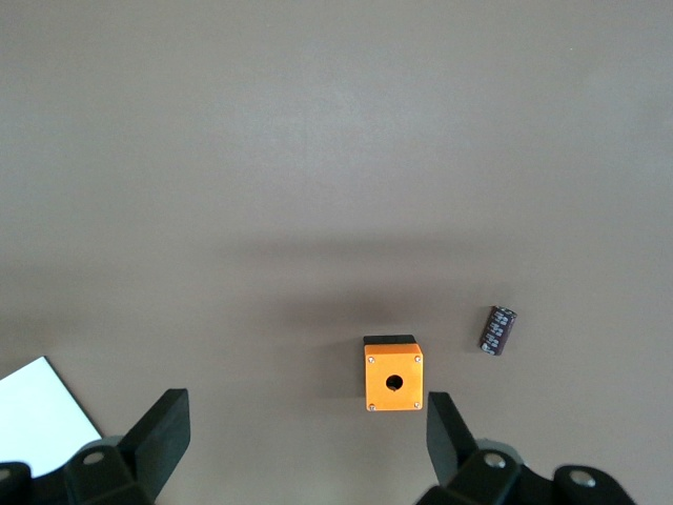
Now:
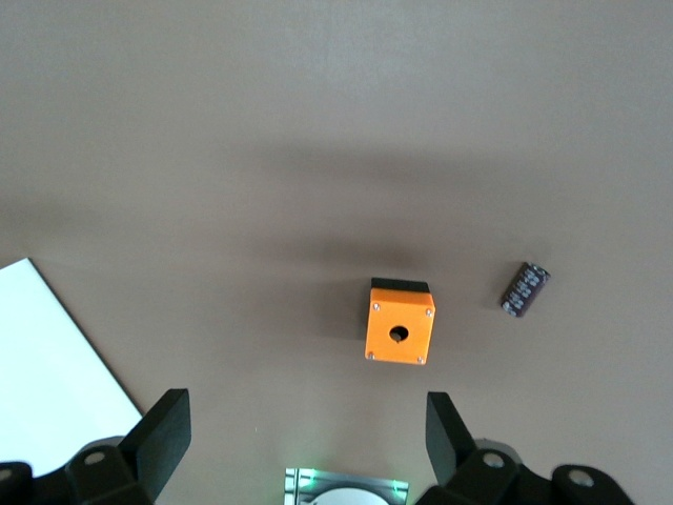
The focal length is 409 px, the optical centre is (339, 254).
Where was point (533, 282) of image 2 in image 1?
[503, 322]
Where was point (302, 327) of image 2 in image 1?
[305, 392]
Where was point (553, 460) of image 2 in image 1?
hidden
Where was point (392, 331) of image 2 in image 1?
[388, 381]
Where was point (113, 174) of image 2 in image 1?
[126, 269]
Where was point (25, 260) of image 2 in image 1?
[41, 358]
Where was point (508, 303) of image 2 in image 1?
[486, 344]
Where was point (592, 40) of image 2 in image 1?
[509, 126]
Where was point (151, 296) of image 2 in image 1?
[161, 379]
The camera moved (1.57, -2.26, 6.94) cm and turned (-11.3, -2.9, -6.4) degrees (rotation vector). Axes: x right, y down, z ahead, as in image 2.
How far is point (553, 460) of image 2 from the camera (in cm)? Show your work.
In image 1: hidden, so can't triangulate
Depth: about 59.6 cm
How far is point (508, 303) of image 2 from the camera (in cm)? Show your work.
In image 1: (486, 344)
Lens distortion: small
With the camera's turn undone = (486, 344) rotated by (11.3, 2.9, 6.4) degrees = (499, 280)
Parallax in y = 280 - 303 = -23 px
Pixels from centre = 280 - 254 = 26 px
Depth = (focal length * move down - pixels from centre * move ahead) / parallax = (409 * (-2.26) - 26 * 6.94) / (-23) = (-924.34 - 180.44) / (-23) = -1104.78 / (-23) = 48.0 cm
